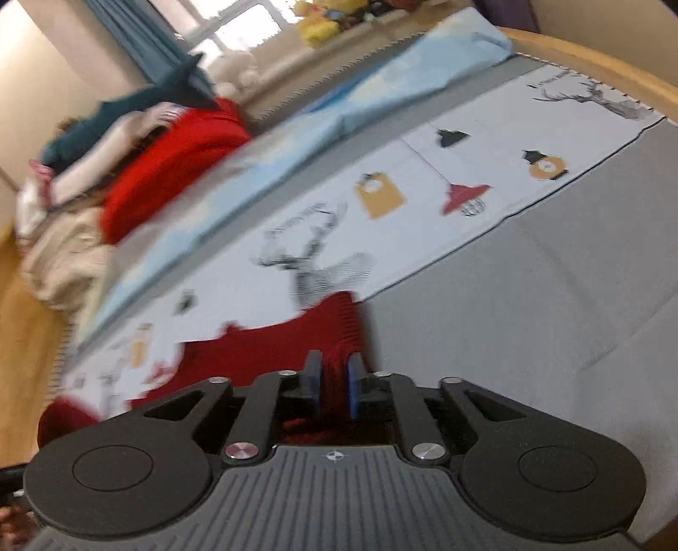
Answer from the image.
Input: At what distance from the camera does pixel (399, 253) appear?
Output: 393mm
Input: Depth-wise, pixel (155, 423) or pixel (101, 334): which comes first?
Output: Pixel (155, 423)
Input: How far is pixel (119, 93) from where the picture was taken?
Output: 1075mm
Input: Can you tell how far pixel (540, 418) is from the camera?
Output: 62mm
